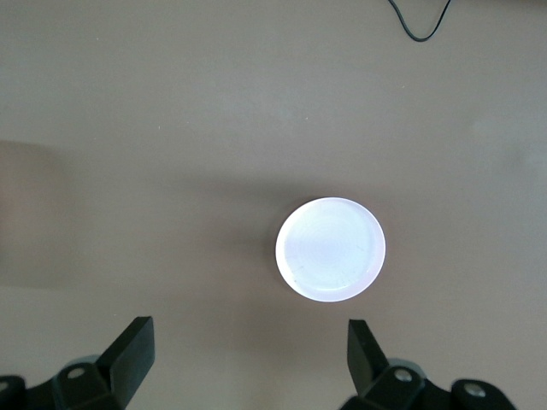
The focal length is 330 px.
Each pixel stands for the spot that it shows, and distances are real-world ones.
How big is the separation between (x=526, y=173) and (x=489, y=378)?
1.281 ft

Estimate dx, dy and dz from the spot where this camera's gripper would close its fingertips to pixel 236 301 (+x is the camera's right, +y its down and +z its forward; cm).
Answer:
(-6.0, 11.2, 43.1)

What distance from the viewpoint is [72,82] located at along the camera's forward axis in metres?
0.524

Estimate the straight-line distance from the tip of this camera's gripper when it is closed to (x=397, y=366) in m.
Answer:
0.075

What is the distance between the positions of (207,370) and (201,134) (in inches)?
17.17

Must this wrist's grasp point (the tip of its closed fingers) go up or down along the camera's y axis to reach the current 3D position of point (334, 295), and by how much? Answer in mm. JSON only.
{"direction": "down", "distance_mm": 96}

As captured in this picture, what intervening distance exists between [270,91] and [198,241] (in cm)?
27.8

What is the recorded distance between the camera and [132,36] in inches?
20.09

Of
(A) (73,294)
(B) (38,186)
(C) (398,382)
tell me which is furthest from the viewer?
(A) (73,294)

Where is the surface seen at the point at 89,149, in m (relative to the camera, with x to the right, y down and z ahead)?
(-0.309, -0.095, 0.544)

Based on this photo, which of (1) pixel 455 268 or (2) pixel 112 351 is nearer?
(2) pixel 112 351

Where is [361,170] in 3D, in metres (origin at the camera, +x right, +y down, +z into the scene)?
(0.142, -0.060, 0.548)

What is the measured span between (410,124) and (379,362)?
1.621 ft

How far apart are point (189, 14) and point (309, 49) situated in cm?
19.3

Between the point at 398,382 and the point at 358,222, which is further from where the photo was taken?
the point at 358,222

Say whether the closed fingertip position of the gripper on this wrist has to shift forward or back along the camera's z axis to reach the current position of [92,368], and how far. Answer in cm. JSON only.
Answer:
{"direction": "back", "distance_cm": 5.6}

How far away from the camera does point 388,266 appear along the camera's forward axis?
58.1cm

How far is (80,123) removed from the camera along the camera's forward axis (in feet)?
1.759

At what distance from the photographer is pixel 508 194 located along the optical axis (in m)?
0.554

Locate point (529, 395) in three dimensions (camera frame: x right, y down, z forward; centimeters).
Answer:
(48.5, 36.1, 62.8)

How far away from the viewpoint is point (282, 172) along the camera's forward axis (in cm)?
55.0

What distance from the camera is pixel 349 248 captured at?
56.9 centimetres

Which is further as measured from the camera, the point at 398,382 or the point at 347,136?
the point at 347,136

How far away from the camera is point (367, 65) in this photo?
51.6 cm

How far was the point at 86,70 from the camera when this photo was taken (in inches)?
20.49

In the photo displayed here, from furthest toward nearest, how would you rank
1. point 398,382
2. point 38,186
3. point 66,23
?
point 38,186
point 66,23
point 398,382
